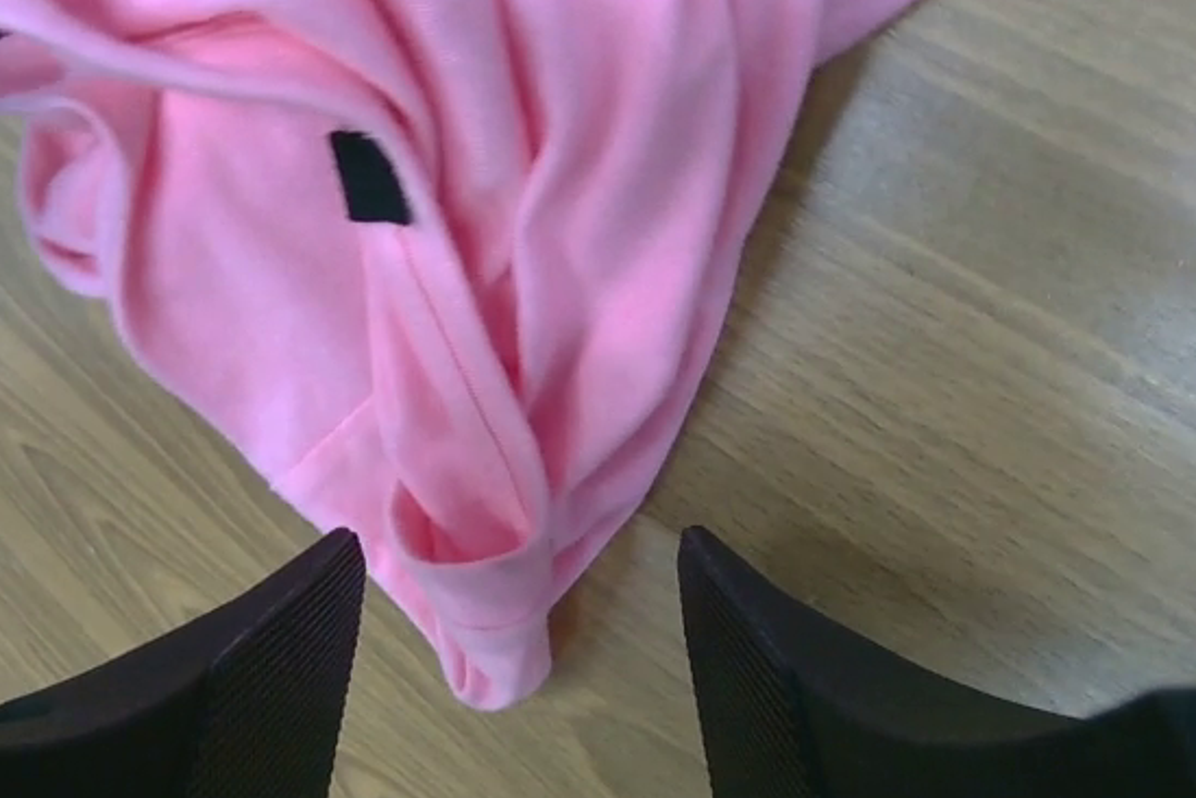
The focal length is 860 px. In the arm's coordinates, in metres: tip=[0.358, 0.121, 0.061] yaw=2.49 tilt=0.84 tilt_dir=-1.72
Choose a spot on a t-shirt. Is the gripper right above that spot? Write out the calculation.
T-shirt: at (482, 341)
Going straight down, the gripper lands at: (586, 512)
Gap right in the image: about -0.012 m
Gap up in the image: about 0.035 m
Image right, in the arm's axes = (cos(yaw), sin(yaw)) = (cos(2.49), sin(2.49)) = (-0.795, 0.606)
Image up, in the arm's axes = (-sin(yaw), cos(yaw)) = (-0.606, -0.795)
Move = gap right * image right + gap up * image up = -0.012 * (-0.795, 0.606) + 0.035 * (-0.606, -0.795) = (-0.012, -0.035) m
Target = tip + move = (0.358, 0.121) + (-0.012, -0.035) = (0.346, 0.086) m
Length of the move = sqrt((-0.012)^2 + (-0.035)^2) = 0.037 m
Lined up (within 0.02 m)? 0.037 >= 0.02, so no
